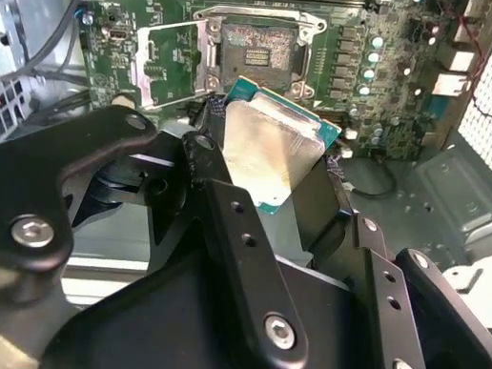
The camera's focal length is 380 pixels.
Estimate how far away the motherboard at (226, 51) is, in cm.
29.3
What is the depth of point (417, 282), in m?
0.104
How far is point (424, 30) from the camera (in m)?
0.290
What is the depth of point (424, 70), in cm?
30.7
